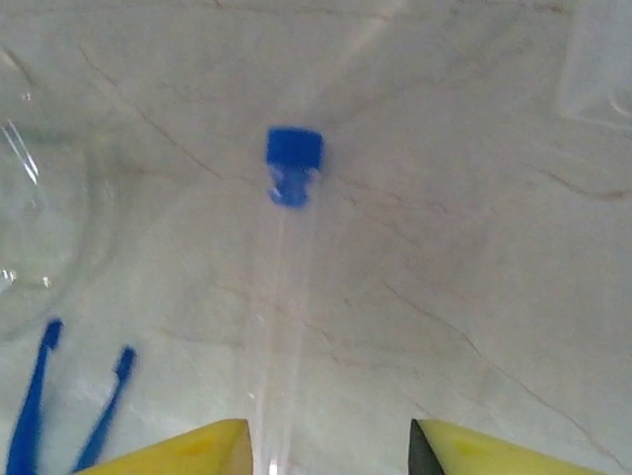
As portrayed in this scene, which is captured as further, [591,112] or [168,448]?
[591,112]

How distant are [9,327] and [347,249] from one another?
4.33 inches

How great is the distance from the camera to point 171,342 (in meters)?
0.15

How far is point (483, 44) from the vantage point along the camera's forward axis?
0.14 metres

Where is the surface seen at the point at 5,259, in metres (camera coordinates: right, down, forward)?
(-0.098, 0.007, 0.161)

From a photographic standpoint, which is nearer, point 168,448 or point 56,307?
point 168,448

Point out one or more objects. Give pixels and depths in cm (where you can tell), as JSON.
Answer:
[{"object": "dark-blue tweezers", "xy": [25, 440], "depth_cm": 15.7}, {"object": "thin clear tube", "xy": [278, 316]}]

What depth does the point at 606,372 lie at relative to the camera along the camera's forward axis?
0.14 meters

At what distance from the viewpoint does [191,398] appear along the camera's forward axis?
153 mm

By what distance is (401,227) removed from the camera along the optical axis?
14.6cm

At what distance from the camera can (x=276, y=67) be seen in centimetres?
15.1

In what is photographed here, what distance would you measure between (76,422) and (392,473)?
0.322 ft

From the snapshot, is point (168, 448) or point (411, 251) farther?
point (411, 251)

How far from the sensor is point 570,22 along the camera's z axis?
0.459ft

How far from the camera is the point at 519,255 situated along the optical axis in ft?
0.46

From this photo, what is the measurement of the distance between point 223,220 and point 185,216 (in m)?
0.01

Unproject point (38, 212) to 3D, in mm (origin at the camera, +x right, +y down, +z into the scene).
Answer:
(-87, -8, 160)

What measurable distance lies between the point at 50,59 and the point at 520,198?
14.8 cm
